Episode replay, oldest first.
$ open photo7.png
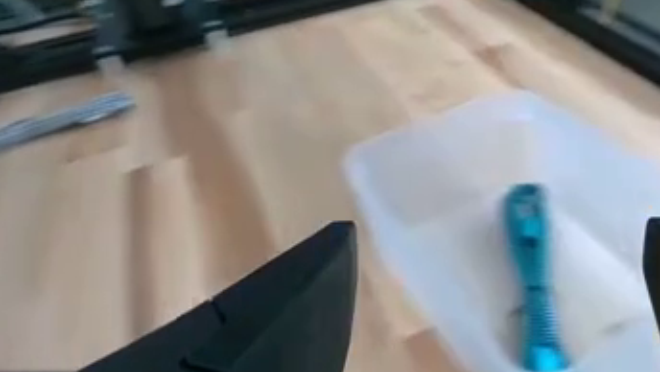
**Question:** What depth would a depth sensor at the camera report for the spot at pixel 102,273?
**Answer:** 0.418 m

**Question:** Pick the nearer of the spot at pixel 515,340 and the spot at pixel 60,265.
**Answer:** the spot at pixel 515,340

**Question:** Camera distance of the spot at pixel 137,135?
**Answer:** 0.550 m

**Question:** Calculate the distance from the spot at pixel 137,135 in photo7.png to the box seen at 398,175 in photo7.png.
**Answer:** 0.268 m

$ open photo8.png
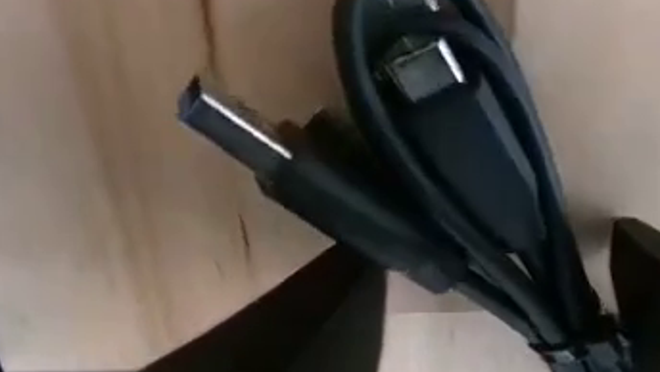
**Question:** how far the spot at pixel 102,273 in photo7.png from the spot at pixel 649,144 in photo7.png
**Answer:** 0.373 m

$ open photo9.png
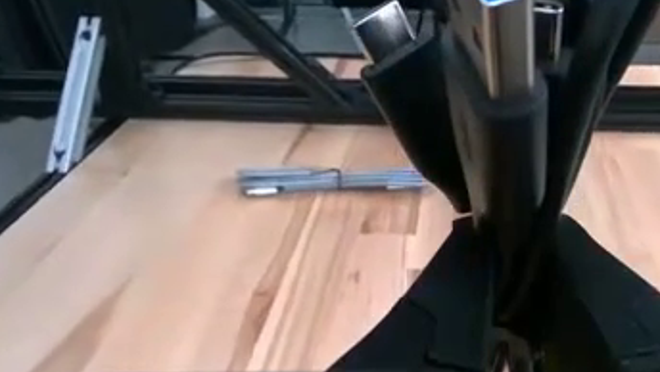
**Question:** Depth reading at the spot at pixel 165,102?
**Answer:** 0.670 m

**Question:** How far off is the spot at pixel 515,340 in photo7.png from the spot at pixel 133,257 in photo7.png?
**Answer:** 0.245 m

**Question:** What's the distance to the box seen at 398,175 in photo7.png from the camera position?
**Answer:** 0.374 m

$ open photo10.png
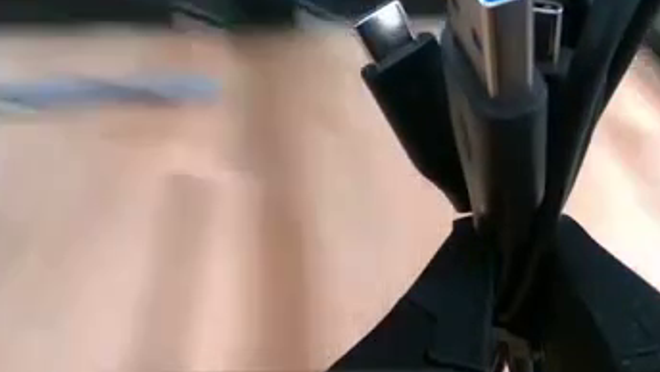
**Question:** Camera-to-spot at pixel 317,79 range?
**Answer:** 0.510 m

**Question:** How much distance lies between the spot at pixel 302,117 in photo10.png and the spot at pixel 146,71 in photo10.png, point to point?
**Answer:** 0.140 m

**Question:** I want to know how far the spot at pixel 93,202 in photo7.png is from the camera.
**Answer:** 0.482 m

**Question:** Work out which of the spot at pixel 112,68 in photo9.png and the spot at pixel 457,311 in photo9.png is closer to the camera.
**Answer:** the spot at pixel 457,311 in photo9.png

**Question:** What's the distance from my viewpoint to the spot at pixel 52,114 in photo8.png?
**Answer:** 0.104 m

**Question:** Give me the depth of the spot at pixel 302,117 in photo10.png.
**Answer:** 0.471 m

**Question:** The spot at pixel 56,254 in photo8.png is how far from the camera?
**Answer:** 0.118 m

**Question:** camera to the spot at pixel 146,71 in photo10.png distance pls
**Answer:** 0.522 m

